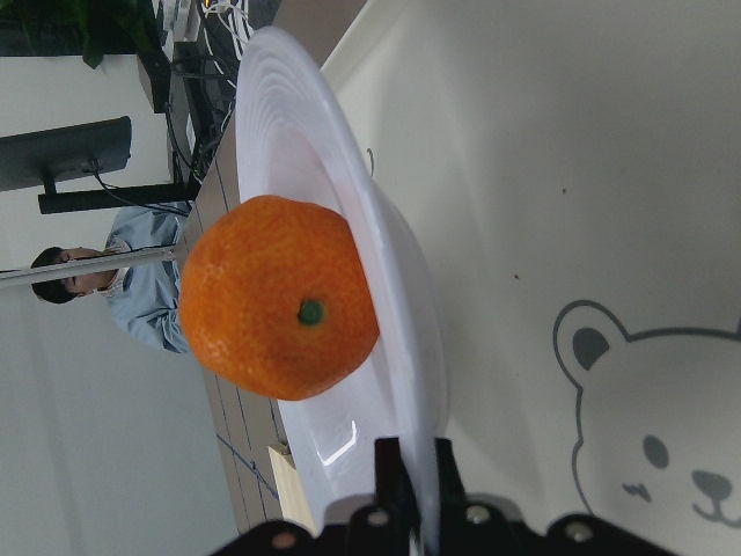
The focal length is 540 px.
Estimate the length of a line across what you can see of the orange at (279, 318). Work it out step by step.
True size ≈ 7.0 cm
Opposite edges: (241, 204), (305, 397)
Size in the image = √((305 - 241)² + (397 - 204)²) = 203 px
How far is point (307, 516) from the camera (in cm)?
55.1
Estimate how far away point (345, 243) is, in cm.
17.9
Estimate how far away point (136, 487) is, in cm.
212.9
